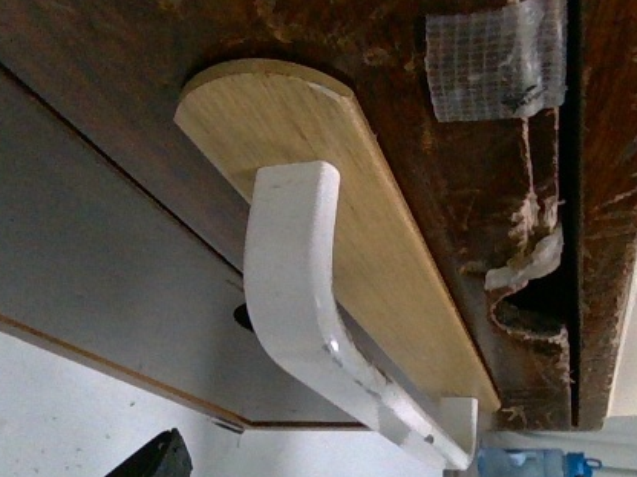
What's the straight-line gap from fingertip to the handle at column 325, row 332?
~24 millimeters

